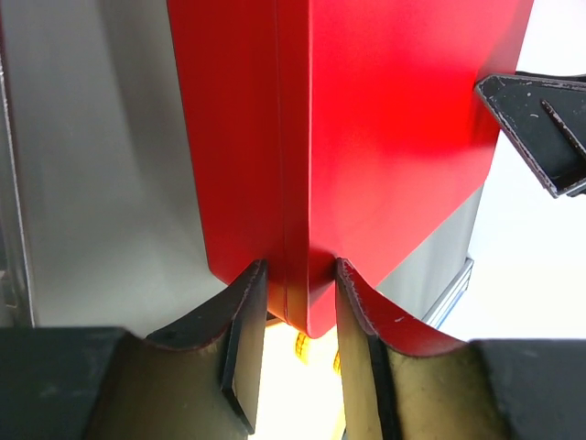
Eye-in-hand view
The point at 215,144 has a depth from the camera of 14cm.
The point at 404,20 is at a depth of 13cm.
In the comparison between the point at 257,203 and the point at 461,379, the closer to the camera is the point at 461,379.
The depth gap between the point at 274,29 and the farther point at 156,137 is 4cm.
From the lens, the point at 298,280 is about 14cm away.
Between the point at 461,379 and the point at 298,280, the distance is 10cm.
